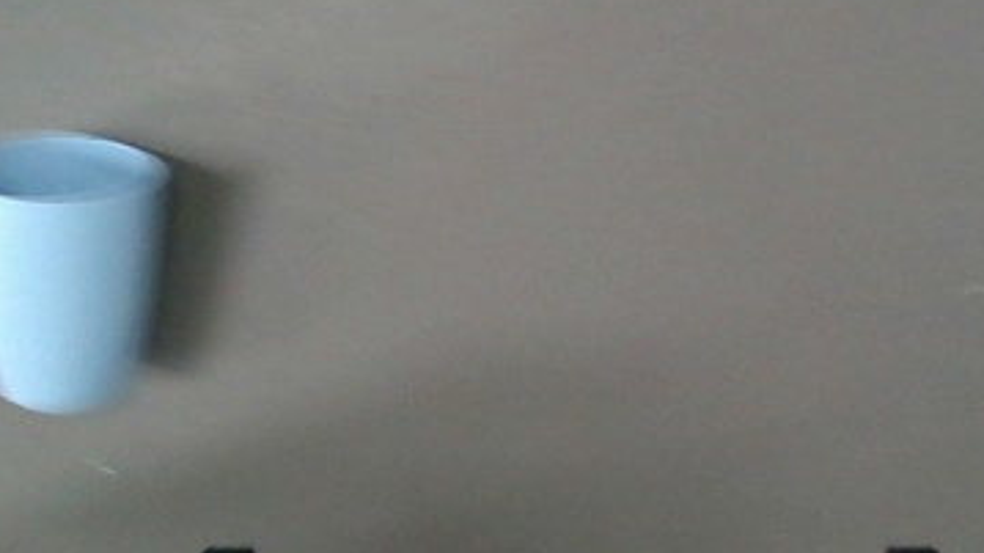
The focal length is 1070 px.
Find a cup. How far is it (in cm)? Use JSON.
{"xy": [53, 218], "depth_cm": 43.3}
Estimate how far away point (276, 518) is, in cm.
50.8
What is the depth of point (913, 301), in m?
0.421
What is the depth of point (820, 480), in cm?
44.6
